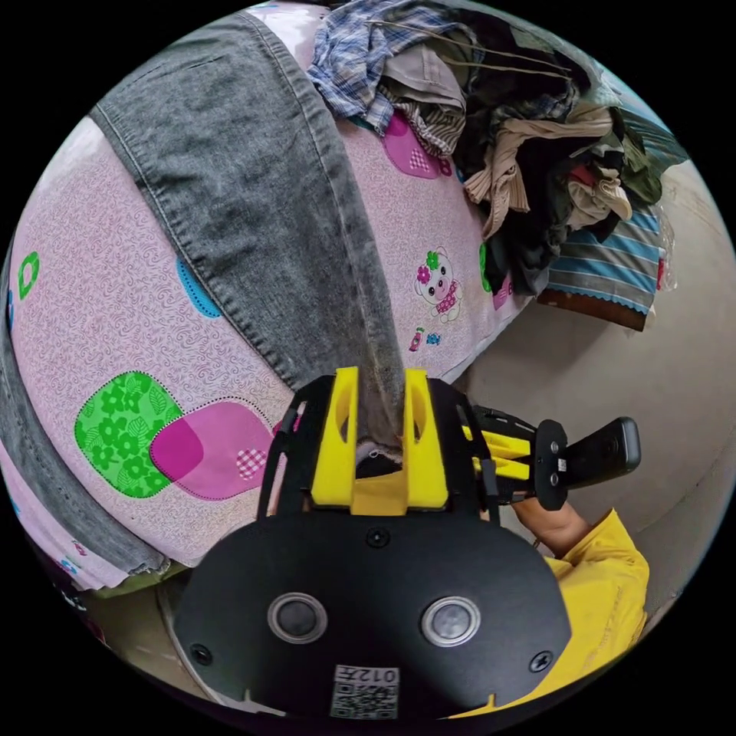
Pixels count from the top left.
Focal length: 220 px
- Is point column 317, row 453 or point column 303, row 370 the nearer one? Tell me briefly.
- Point column 317, row 453 is in front.
- Checking: how far is point column 216, row 480 from my camera right now? Tell me briefly.
- 17.5 centimeters.
- Find the depth of point column 280, row 311. Tell me briefly.
- 18.0 centimeters.
